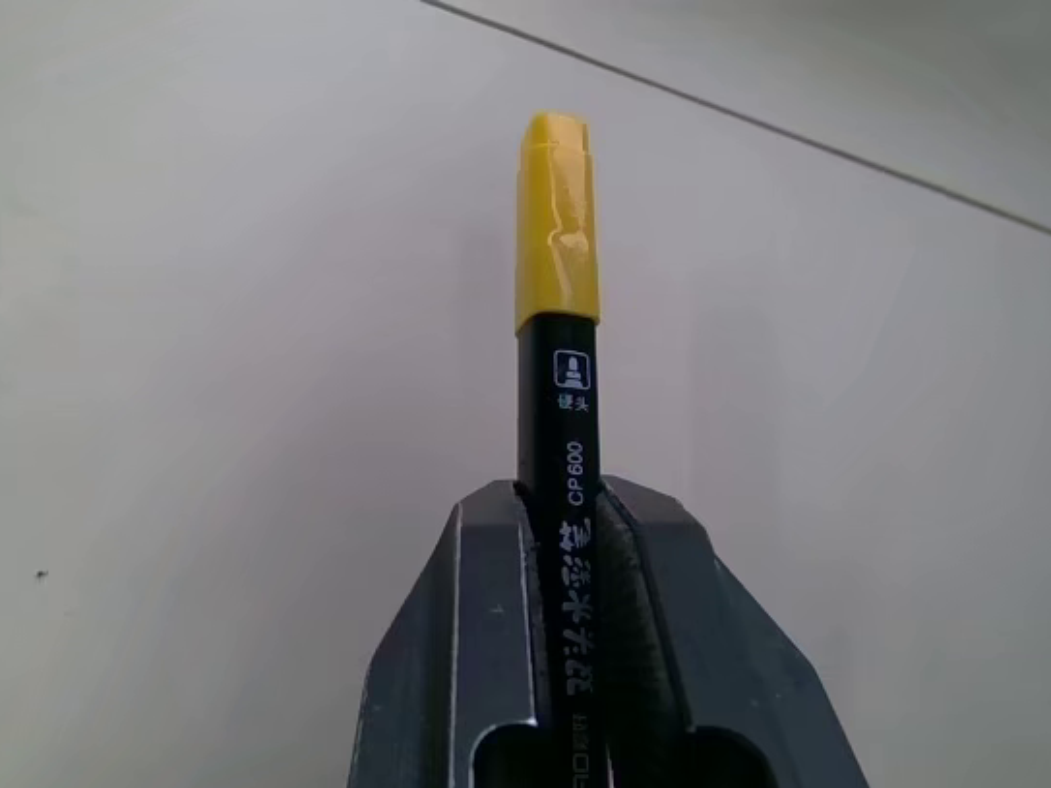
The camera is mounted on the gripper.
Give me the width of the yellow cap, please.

1.0 cm

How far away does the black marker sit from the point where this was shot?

8.5 cm

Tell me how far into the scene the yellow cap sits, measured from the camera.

10.2 cm

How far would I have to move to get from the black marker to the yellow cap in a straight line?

4.9 cm

